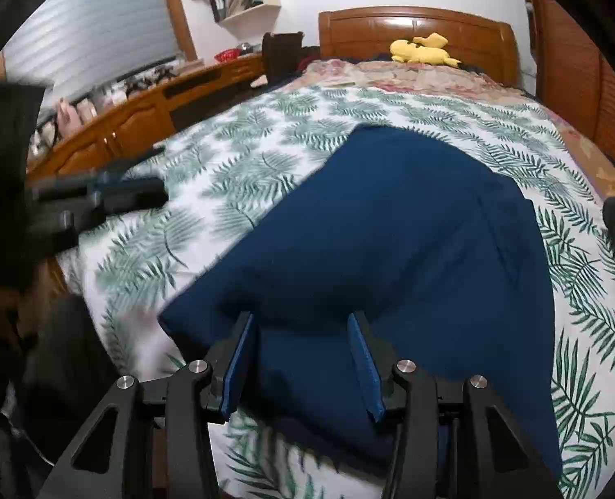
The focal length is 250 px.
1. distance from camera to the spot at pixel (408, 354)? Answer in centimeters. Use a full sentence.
The picture puts the spot at pixel (408, 354) at a depth of 11.4 cm.
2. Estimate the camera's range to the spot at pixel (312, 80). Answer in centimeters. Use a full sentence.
From where the picture was taken, the spot at pixel (312, 80) is about 113.9 cm away.
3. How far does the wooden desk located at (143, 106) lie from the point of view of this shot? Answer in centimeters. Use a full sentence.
The camera is separated from the wooden desk located at (143, 106) by 96.2 cm.
